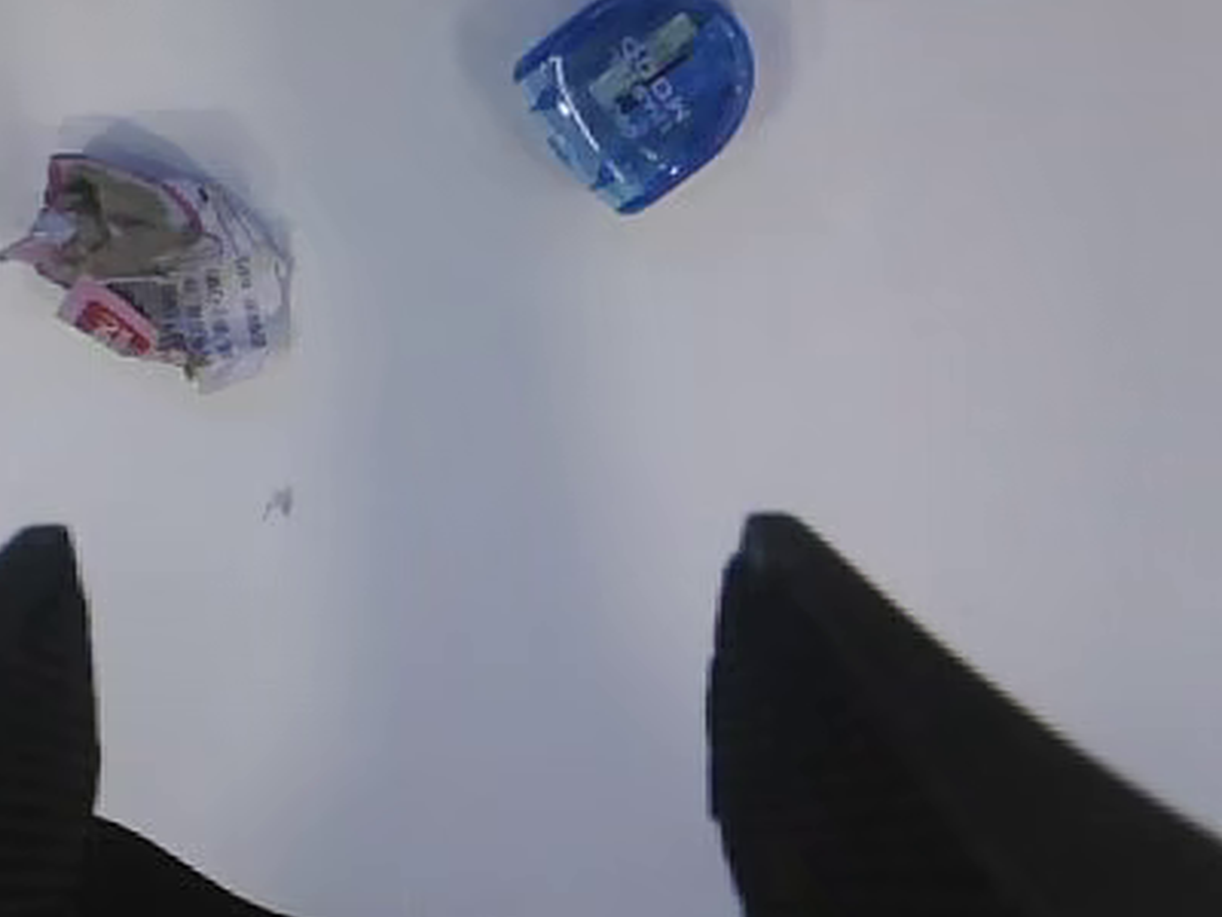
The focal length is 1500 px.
### Do you know how wide the blue sharpener is?
0.040 m

### Determine the physical width of the paper ball.
0.041 m

### Tell me the distance from the camera to the paper ball.
0.290 m

### Need to know how long the paper ball is before moving on.
0.058 m

